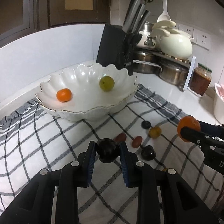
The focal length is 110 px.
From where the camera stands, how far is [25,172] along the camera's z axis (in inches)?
5.36

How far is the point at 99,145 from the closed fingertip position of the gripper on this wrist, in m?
0.019

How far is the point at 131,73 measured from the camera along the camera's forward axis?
42.3 cm

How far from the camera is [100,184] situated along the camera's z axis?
146 millimetres

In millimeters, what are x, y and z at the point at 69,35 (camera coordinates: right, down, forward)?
(-165, -311, 317)

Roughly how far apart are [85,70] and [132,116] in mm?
257

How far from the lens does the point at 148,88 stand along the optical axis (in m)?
0.383

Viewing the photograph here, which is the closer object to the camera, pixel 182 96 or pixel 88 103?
pixel 88 103

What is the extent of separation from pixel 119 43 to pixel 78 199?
425 mm

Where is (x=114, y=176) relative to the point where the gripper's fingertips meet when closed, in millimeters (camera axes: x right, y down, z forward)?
(11, 69, 29)

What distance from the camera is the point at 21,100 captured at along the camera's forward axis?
287 mm

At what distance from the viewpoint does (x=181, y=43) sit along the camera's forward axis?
280mm

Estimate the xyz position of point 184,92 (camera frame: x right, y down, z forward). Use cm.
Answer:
(33.1, -9.3, 39.5)

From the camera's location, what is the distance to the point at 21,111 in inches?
10.63

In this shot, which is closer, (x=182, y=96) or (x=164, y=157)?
(x=164, y=157)

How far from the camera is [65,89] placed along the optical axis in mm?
282

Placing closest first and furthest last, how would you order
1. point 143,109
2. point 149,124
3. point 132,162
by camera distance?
point 132,162
point 149,124
point 143,109

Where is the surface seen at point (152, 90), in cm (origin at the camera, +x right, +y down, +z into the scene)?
(15.2, -8.4, 37.7)

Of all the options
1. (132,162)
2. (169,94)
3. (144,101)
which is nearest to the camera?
(132,162)

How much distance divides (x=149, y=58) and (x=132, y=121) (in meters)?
0.358

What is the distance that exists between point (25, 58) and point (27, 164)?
0.337 meters

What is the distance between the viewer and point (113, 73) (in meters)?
0.363

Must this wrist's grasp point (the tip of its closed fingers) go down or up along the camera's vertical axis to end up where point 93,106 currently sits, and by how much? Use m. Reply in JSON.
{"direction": "up", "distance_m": 0.057}

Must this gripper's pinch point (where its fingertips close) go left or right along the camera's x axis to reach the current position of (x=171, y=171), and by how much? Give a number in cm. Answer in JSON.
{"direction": "right", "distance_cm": 5.1}

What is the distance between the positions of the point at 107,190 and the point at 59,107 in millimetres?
238

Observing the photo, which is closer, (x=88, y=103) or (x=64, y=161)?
(x=64, y=161)

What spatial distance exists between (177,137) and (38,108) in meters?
0.408
